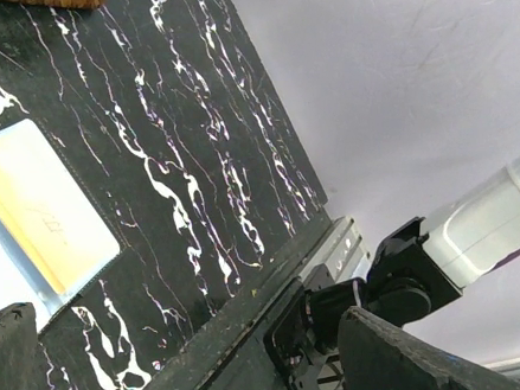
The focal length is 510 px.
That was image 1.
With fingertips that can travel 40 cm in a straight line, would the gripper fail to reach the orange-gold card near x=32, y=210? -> No
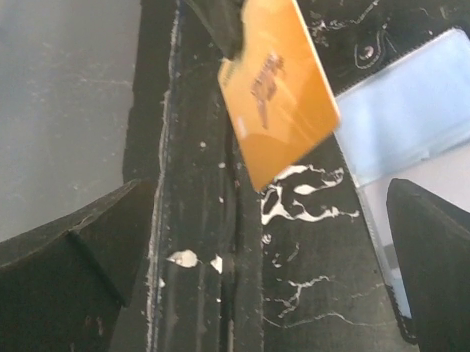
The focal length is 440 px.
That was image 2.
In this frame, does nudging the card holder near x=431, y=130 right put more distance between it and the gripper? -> Yes
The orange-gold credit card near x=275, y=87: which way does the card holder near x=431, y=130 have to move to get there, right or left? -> left
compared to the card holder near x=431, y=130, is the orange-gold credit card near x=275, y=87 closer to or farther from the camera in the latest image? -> closer
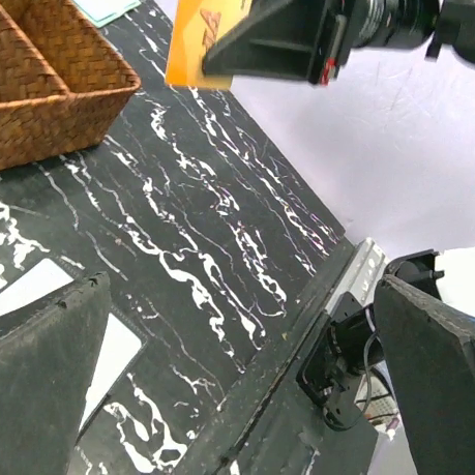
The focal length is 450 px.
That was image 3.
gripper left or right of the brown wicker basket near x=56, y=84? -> right
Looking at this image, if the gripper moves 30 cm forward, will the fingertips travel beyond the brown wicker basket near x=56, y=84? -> Yes
